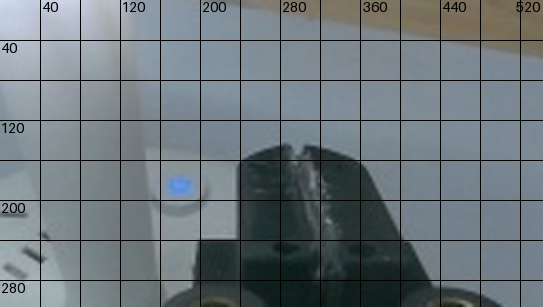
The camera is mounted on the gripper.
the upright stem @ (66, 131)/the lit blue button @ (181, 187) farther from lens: The lit blue button
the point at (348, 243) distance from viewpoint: 8cm
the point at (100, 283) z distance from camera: 14cm
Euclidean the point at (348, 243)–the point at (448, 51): 24cm
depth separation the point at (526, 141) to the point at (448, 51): 4cm
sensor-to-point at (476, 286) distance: 21cm
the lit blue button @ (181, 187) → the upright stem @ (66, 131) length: 8cm
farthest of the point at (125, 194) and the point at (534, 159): The point at (534, 159)
